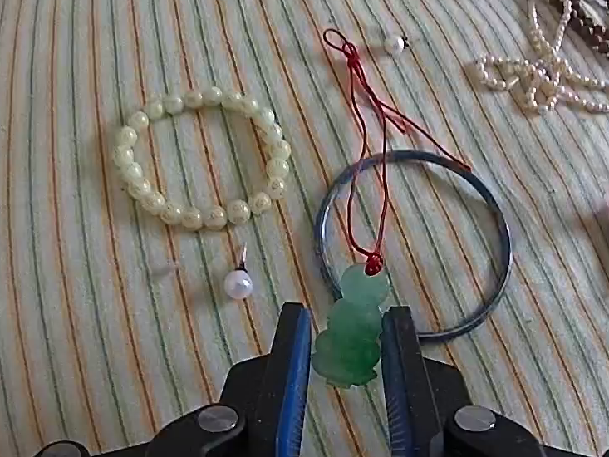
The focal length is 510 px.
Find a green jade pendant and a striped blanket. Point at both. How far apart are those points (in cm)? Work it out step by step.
Green jade pendant: at (346, 351), depth ≈ 12.2 cm
Striped blanket: at (14, 310), depth ≈ 13.9 cm
Offset in the image plane ≈ 10.8 cm
Depth offset = 13.9 − 12.2 = 1.7 cm
Straight-line distance = √(offset in the image plane² + depth offset²) = √(10.8² + 1.7²) = 10.9 cm
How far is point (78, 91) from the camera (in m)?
0.18
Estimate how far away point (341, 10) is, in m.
0.22
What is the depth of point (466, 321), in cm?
16.0
